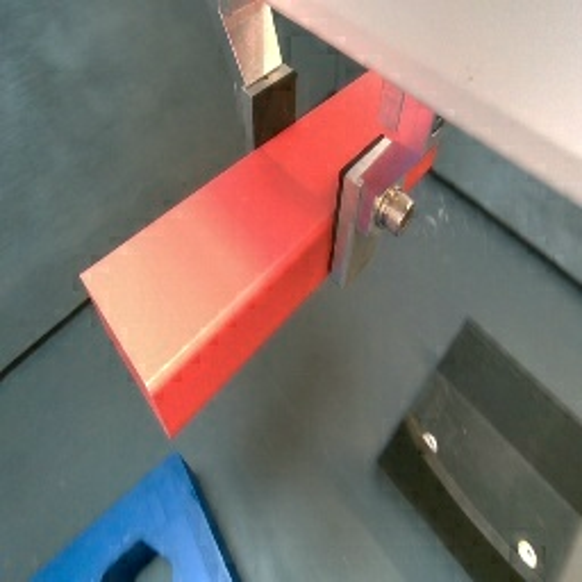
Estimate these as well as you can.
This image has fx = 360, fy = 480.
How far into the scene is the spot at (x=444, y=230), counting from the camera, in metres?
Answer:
Maybe 0.358 metres.
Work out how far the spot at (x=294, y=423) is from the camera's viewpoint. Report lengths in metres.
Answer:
Somewhere near 0.280 metres.
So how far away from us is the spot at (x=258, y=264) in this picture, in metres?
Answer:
0.113 metres or so.
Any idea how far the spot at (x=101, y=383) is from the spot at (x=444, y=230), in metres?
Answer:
The distance is about 0.337 metres.
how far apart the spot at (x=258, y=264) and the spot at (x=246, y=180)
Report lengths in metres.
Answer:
0.031 metres
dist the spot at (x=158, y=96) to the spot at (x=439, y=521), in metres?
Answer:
Just about 0.353 metres.
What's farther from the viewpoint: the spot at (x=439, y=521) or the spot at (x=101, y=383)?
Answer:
The spot at (x=101, y=383).
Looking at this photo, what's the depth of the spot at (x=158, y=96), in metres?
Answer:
0.337 metres from the camera.
